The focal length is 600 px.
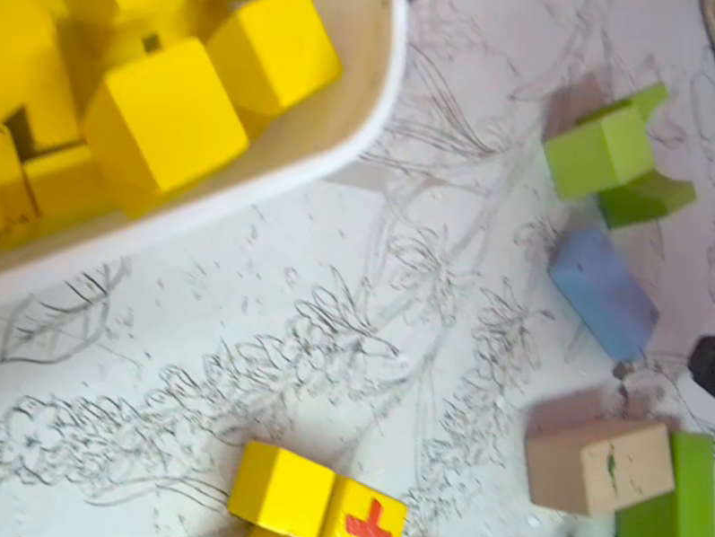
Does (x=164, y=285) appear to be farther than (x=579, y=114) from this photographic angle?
No

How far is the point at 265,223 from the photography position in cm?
23.7

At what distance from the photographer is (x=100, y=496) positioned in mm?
182

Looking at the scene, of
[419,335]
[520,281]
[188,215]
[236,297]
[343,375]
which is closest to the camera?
[188,215]

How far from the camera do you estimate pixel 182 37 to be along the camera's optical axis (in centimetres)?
20.5

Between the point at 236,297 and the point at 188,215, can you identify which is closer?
the point at 188,215

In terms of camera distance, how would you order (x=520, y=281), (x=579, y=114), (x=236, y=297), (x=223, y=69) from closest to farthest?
(x=223, y=69) < (x=236, y=297) < (x=520, y=281) < (x=579, y=114)

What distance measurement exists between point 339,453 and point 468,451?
70mm

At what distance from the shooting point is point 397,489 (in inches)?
10.14

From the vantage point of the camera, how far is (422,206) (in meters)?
0.289

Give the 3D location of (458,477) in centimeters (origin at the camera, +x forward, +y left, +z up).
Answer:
(27.9, -4.2, -8.8)

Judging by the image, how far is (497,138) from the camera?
1.062 feet

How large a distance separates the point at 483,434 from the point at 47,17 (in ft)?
0.775

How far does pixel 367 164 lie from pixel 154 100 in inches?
5.28

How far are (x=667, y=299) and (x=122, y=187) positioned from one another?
328mm

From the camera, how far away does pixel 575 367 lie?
335mm

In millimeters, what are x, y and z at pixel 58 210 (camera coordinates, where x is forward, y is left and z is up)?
(158, 84, 16)

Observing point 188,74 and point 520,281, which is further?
point 520,281

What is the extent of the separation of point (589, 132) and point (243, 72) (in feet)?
0.624

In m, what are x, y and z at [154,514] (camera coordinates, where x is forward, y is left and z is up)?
(0.193, 0.070, -0.080)

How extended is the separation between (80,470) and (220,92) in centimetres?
12.0

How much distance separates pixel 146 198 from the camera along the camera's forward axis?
152 mm

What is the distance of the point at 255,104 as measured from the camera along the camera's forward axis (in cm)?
19.8
